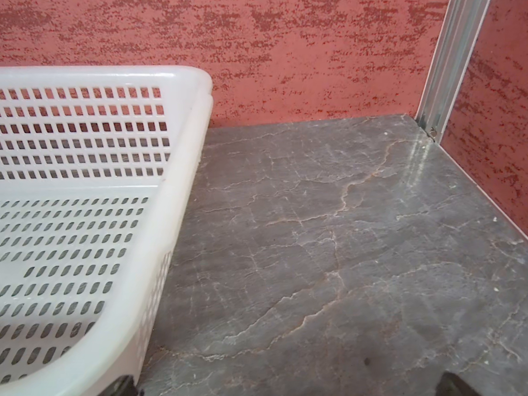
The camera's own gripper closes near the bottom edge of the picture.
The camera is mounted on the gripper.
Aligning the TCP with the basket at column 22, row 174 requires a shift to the left.
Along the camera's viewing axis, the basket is 300 millimetres out.
